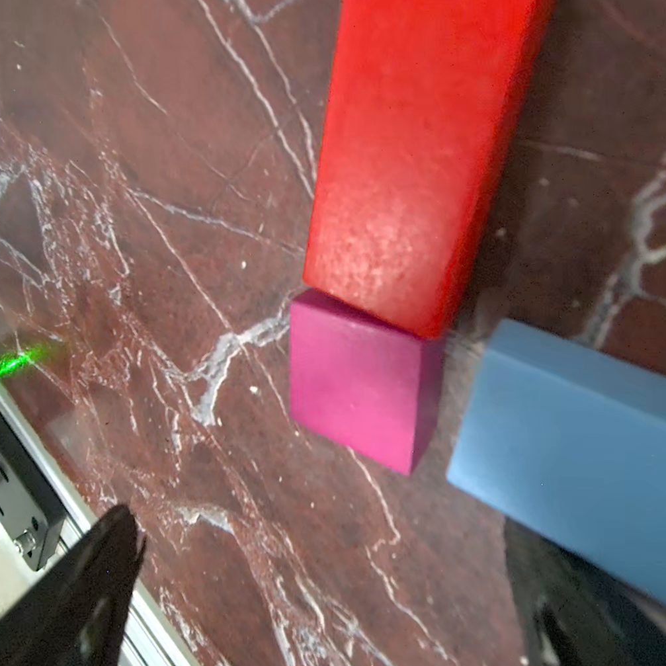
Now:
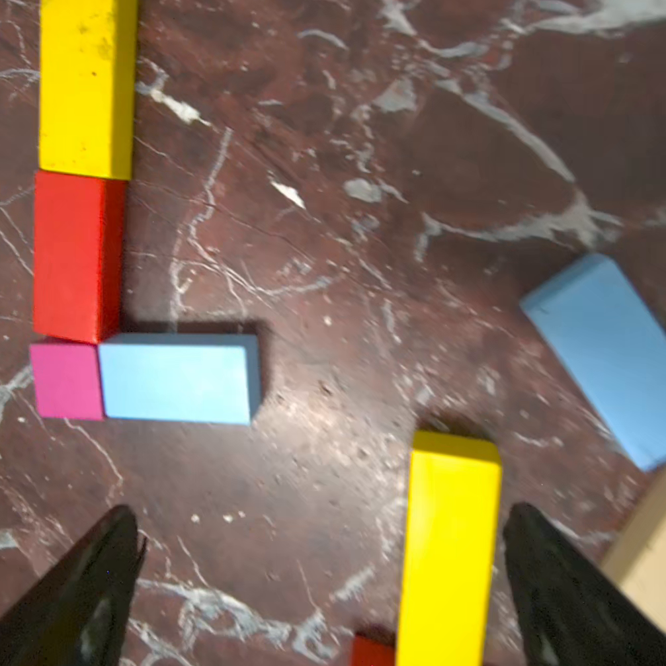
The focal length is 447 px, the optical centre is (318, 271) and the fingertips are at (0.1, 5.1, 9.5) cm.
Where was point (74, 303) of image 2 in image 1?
[395, 243]
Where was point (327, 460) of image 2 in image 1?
out of view
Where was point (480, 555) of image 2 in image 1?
out of view
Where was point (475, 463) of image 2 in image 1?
out of view
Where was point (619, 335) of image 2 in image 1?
out of view
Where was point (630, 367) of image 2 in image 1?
out of view
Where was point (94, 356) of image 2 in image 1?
[419, 360]
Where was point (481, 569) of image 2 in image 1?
out of view
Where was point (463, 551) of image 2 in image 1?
out of view
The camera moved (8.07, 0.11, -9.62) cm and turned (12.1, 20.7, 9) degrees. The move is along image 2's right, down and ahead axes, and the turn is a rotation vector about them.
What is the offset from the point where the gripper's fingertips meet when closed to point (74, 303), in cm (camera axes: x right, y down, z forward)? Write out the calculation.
In image 1: (395, 243)
Lens distortion: small
Without the rotation = (395, 243) rotated by (-12.1, -20.7, -9) degrees = (234, 340)
Disparity in x = 234 - 74 = 160 px
Pixels from centre = 234 - 318 = -84 px
Depth = (focal length * move right - pixels from centre * move ahead) / disparity = (447 * 8.07 - (-84) * (-9.62)) / 160 = (3607.29 - 808.08) / 160 = 2799.21 / 160 = 17.5 cm
Right of the camera = (x - centre x) * depth / focal length = (74 - 318) * 17.5 / 447 = -9.6 cm
Down from the camera = (y - centre y) * depth / focal length = (303 - 271) * 17.5 / 447 = 1.3 cm
Offset = (right, down, depth) - fingertips = (-9.6, 1.3, 17.5) - (0.1, 5.1, 9.5) = (-9.7, -3.8, 8.0) cm
Between the fingers? no
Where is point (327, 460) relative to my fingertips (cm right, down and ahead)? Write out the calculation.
In image 1: out of view, so can't triangulate
Depth by eye ~ 18.0 cm
Right of the camera ~ 0.3 cm
Down from the camera ~ 7.1 cm
Offset = (right, down, depth) - fingertips = (0.3, 7.1, 18.0) - (0.1, 5.1, 9.5) = (0.2, 2.0, 8.5) cm
Between the fingers? no
